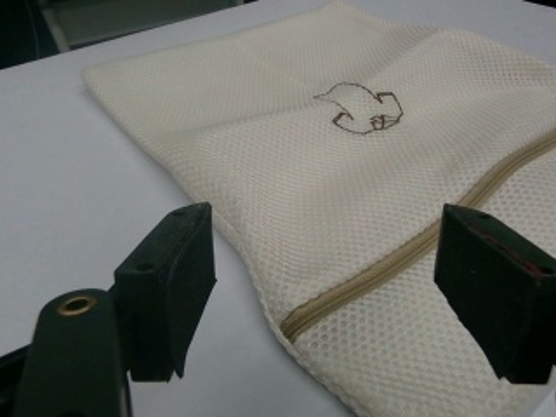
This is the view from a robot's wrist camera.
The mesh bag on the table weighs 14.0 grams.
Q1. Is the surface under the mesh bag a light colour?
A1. Yes, it is.

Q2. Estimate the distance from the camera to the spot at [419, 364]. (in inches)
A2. Around 5.7 inches

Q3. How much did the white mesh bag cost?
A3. The photo doesn't show what the bag cost, so I can't tell.

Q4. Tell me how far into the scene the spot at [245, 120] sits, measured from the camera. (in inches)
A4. Around 10.0 inches

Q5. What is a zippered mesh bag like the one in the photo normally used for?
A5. Holding delicate laundry during washing

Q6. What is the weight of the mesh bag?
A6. 14.0 grams

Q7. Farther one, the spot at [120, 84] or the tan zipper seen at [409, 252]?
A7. The spot at [120, 84]

